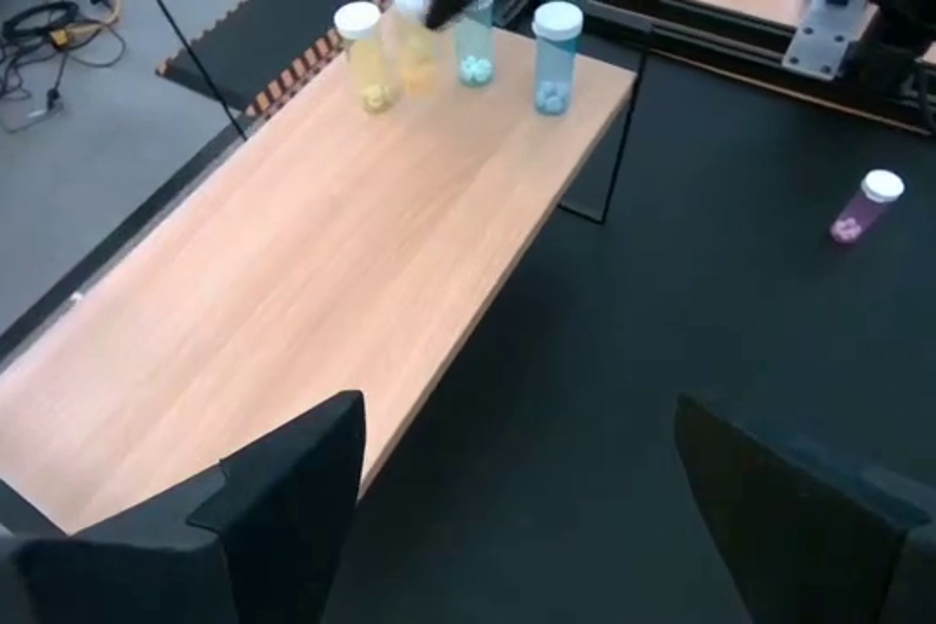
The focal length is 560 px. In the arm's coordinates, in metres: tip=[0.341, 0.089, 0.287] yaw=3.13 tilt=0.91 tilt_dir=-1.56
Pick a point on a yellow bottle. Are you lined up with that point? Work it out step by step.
Yellow bottle: pixel (363, 51)
Where the gripper would land if lowered vertically: (497, 590)
Gap right in the picture ≈ -0.077 m
Gap up in the picture ≈ 0.270 m
Picture right, in the arm's axes = (cos(yaw), sin(yaw)) = (cos(3.13), sin(3.13)) = (-1.000, 0.012)
Picture up, in the arm's axes = (-sin(yaw), cos(yaw)) = (-0.012, -1.000)
Move = gap right · picture right + gap up · picture up = -0.077 · (-1.000, 0.012) + 0.270 · (-0.012, -1.000) = (0.074, -0.271) m
Goal = tip + move = (0.341, 0.089) + (0.074, -0.271) = (0.415, -0.182) m
Length of the move = √(0.074² + (-0.271)²) = 0.281 m
Lined up (within 0.02 m)? 0.281 ≥ 0.02, so no
